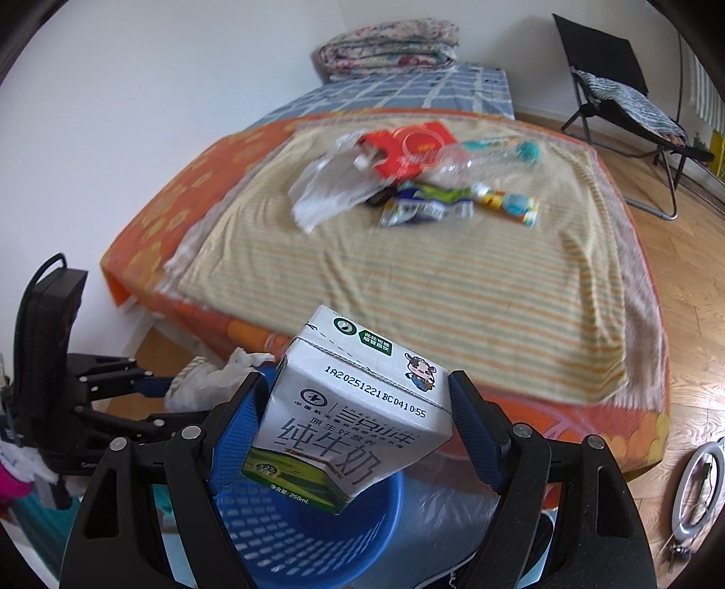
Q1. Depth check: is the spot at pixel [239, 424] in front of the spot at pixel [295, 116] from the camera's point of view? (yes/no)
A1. Yes.

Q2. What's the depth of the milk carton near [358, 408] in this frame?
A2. 8.2 cm.

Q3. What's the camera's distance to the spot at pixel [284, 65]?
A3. 96.2 cm.

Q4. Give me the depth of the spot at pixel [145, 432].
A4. 11.7 cm.

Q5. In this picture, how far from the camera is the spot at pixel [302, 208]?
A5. 31.3 cm.

